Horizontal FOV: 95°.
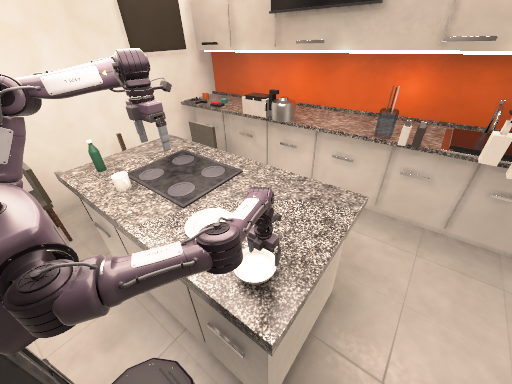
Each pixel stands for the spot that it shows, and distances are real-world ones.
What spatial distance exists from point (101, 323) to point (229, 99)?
3.17m

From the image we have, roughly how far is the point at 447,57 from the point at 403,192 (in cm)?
127.0

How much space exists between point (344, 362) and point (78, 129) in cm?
344.6

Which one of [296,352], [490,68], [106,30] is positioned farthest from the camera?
[106,30]

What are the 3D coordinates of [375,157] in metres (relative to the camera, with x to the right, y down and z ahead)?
(1.238, -0.357, 2.427)

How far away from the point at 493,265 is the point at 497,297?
0.37 meters

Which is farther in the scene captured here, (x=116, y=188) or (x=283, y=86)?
(x=283, y=86)

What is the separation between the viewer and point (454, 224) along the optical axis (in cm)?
226.3

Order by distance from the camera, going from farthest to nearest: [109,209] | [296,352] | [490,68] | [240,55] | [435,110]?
[240,55] → [435,110] → [490,68] → [296,352] → [109,209]

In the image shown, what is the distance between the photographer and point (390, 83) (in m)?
2.46

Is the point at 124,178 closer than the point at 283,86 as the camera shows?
Yes

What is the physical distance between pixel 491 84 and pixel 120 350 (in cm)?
358.7

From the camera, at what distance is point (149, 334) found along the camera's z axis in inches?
65.44

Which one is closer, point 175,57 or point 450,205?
point 450,205

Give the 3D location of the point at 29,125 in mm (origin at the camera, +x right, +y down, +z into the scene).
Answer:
(-2327, -683, 2407)

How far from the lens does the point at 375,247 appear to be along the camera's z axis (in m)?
2.26

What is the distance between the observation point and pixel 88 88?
0.62m

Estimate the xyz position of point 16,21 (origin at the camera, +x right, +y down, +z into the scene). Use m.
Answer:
(-2.170, -1.544, 2.122)

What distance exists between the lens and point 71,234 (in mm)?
2554

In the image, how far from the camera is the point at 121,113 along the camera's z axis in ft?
10.05

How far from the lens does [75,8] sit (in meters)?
2.40

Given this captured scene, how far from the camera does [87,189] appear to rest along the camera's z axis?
1.56 metres

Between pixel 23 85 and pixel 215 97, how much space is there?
3477 millimetres
